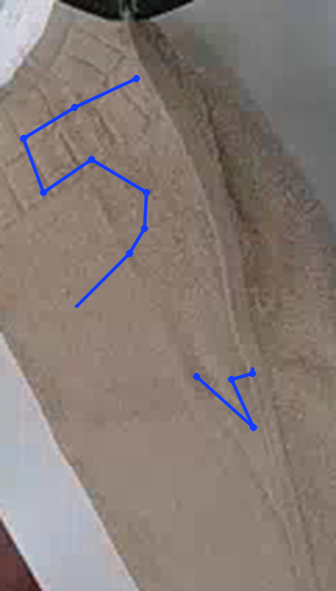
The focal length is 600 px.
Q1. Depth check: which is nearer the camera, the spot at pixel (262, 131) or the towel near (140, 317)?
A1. the spot at pixel (262, 131)

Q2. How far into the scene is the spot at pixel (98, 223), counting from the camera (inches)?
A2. 13.3 inches

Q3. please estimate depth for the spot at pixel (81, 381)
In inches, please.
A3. 15.7 inches

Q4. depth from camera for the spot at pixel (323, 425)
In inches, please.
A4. 12.1 inches

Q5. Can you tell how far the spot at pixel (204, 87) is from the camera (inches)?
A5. 10.4 inches

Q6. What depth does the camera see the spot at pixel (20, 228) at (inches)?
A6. 14.7 inches

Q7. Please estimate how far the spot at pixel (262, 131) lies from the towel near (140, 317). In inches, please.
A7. 5.4 inches

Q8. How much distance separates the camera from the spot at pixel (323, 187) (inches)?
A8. 10.1 inches

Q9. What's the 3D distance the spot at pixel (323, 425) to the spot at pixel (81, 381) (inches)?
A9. 6.3 inches

